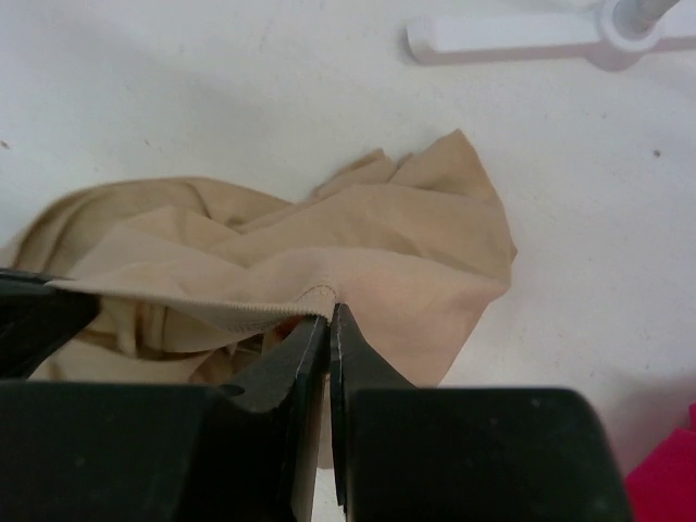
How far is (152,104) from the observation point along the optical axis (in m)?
0.334

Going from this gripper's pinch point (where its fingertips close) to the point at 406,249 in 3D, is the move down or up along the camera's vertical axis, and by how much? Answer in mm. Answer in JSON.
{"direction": "up", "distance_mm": 28}

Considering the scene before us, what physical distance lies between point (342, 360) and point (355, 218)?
0.191 meters

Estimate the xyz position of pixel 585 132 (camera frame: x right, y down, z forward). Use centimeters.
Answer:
(20.3, -11.5, 36.0)

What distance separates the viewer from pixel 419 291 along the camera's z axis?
0.237 m

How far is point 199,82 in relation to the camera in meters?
0.339

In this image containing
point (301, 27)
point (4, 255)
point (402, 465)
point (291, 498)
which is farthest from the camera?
point (301, 27)

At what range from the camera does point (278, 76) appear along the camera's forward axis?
344mm

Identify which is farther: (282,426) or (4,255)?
(4,255)

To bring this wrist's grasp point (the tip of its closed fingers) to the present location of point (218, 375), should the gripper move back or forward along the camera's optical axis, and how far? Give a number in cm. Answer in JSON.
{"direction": "forward", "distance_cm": 7.2}

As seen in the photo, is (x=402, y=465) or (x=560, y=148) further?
(x=560, y=148)

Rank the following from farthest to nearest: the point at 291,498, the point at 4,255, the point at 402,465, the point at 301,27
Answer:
1. the point at 301,27
2. the point at 4,255
3. the point at 291,498
4. the point at 402,465

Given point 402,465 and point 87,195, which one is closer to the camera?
point 402,465

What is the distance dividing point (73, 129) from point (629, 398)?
0.489m

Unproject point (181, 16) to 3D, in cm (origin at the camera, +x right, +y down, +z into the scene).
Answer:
(-13.6, -20.4, 34.3)

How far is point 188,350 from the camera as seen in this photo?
0.187 meters

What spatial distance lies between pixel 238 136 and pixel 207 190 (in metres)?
0.052

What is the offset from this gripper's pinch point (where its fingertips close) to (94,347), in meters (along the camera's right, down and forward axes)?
(-0.107, 0.019, 0.039)

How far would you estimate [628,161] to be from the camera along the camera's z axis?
36.1 cm

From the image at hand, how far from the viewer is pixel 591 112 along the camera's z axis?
362 mm

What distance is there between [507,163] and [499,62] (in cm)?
8.9

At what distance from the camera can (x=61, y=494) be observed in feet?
0.096

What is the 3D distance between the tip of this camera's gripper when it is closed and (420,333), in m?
0.108

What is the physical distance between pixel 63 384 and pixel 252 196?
30.6cm

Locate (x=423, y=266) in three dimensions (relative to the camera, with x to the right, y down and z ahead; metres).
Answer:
(0.043, 0.000, 0.243)

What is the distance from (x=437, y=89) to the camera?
0.354 meters

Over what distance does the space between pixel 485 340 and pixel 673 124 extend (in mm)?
255
